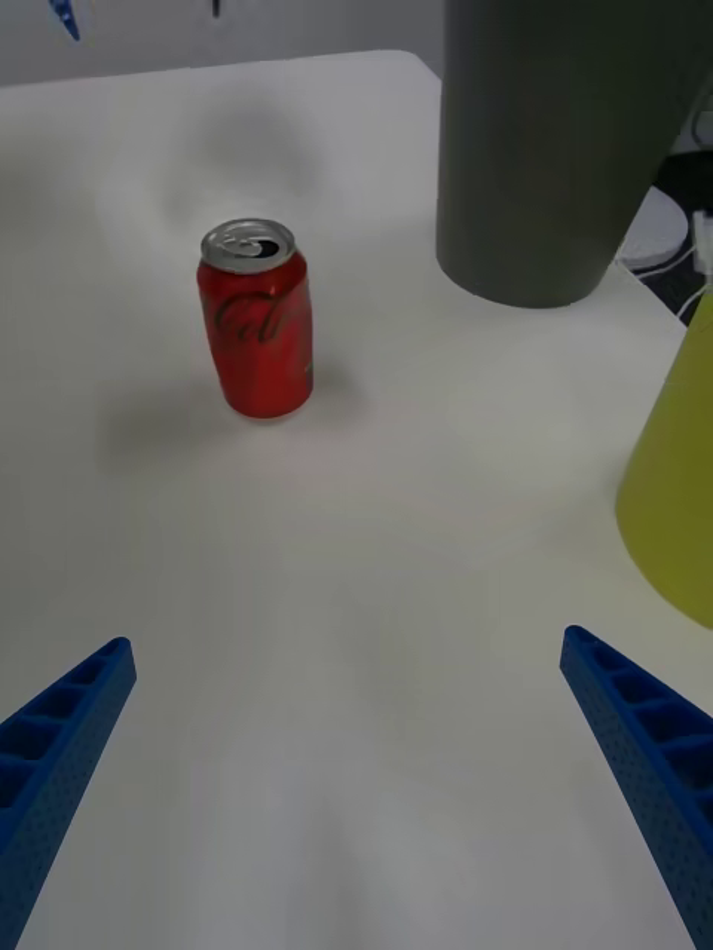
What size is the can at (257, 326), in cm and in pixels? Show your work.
True size ~ 13.1 cm
Endpoints: (246, 218), (267, 418)
Size in the image = sqrt((267 - 246)**2 + (418 - 218)**2) = 201 px
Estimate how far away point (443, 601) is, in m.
0.338
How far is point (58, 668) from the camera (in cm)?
30.0
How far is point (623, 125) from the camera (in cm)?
38.2
